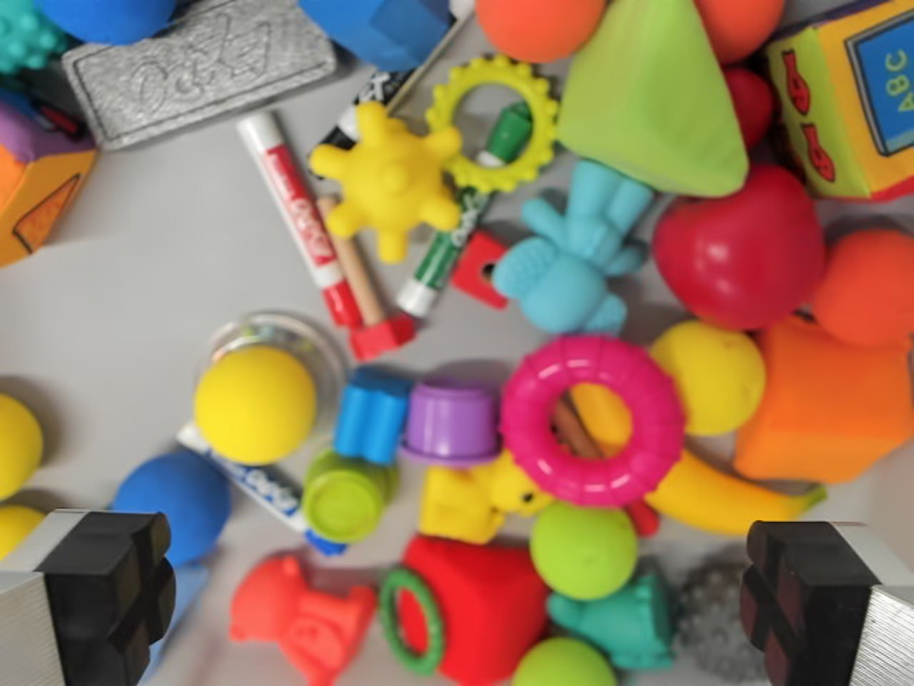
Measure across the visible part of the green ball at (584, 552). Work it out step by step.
True span ≈ 5.9 cm
Endpoints: (530, 545), (635, 559)
Span in pixels = sqrt((635 - 530)^2 + (559 - 545)^2) = 106 px
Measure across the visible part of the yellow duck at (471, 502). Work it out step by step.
True span ≈ 7.0 cm
Endpoints: (420, 514), (537, 487)
Span in pixels = sqrt((537 - 420)^2 + (514 - 487)^2) = 120 px
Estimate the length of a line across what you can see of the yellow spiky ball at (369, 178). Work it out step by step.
True span ≈ 7.7 cm
Endpoints: (309, 159), (457, 207)
Span in pixels = sqrt((457 - 309)^2 + (207 - 159)^2) = 156 px
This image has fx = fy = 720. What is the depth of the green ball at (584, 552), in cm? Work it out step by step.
Distance = focal length * true span / span in pixels = 720 * 5.9 / 106 = 40.1 cm
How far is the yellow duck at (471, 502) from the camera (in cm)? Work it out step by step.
Distance = focal length * true span / span in pixels = 720 * 7.0 / 120 = 42.0 cm
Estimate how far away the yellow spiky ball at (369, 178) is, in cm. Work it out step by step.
Distance = focal length * true span / span in pixels = 720 * 7.7 / 156 = 35.5 cm
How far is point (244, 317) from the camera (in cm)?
41.5
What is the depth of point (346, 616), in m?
0.440
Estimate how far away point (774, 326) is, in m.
0.398
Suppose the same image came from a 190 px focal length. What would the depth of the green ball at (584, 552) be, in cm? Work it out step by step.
Distance = focal length * true span / span in pixels = 190 * 5.9 / 106 = 10.6 cm
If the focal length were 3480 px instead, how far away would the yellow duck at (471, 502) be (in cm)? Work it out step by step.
Distance = focal length * true span / span in pixels = 3480 * 7.0 / 120 = 203.0 cm
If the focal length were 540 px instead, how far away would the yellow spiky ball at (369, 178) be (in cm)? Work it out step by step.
Distance = focal length * true span / span in pixels = 540 * 7.7 / 156 = 26.7 cm
